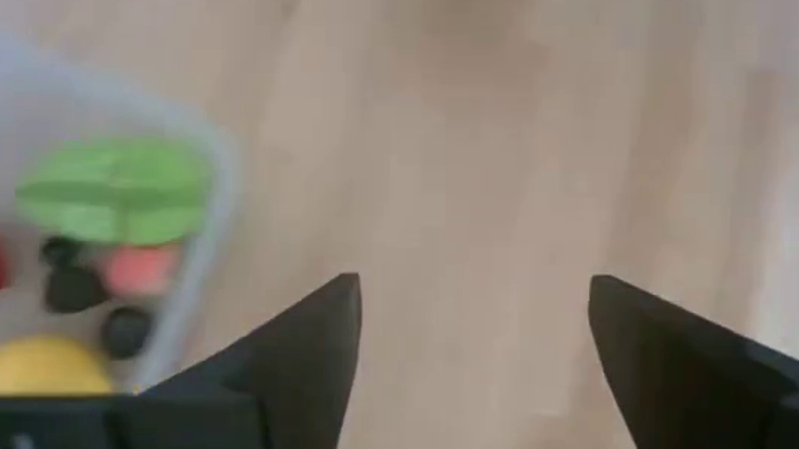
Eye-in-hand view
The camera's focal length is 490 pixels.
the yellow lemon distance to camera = 19.9 centimetres
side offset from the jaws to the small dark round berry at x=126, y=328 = 14.5 centimetres to the left
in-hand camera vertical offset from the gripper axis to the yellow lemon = 7.0 centimetres down
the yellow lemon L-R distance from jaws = 16.7 centimetres to the left
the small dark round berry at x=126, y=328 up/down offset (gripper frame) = 6.8 centimetres down
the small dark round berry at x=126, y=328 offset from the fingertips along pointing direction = 9.4 centimetres
